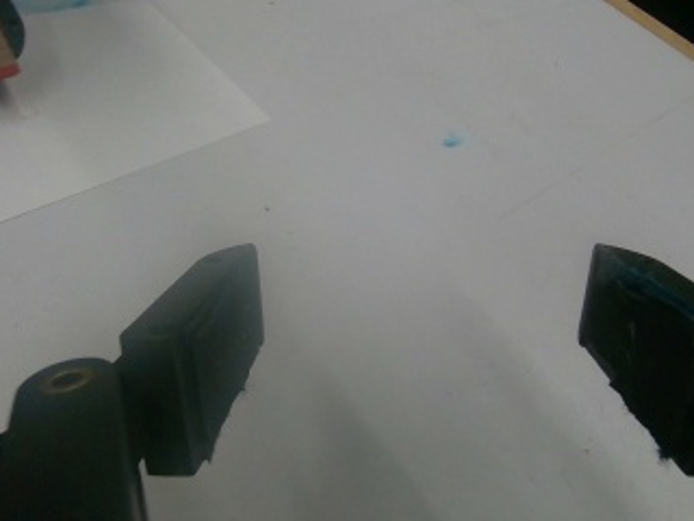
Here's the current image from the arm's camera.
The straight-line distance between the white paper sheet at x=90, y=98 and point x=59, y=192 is 2.0 in.
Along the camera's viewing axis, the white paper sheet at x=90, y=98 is 7.7 in out.
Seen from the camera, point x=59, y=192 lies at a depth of 6.6 in.
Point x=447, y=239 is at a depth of 7.4 in.
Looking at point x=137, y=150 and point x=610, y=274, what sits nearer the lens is point x=610, y=274.
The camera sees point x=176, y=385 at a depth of 2.7 in.
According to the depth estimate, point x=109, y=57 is 8.3 in from the camera.
